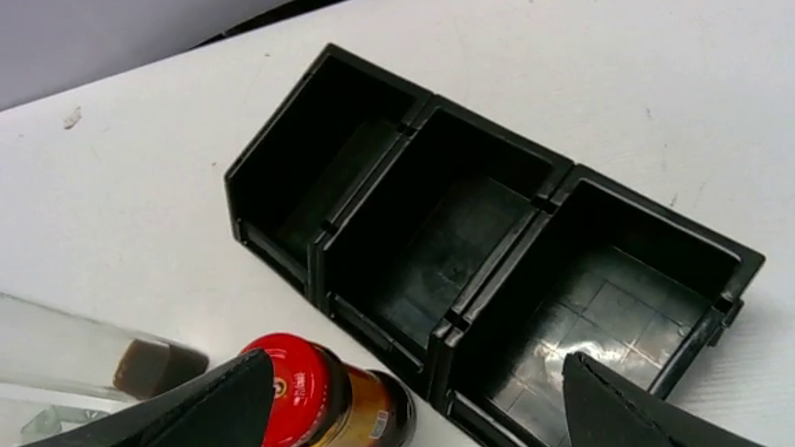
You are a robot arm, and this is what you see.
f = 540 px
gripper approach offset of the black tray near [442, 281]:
20.0 centimeters
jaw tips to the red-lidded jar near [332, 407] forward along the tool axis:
5.8 centimeters
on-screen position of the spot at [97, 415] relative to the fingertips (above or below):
below
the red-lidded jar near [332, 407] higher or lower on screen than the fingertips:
lower
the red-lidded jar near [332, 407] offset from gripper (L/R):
left 5.3 centimeters
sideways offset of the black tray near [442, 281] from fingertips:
right 0.6 centimeters
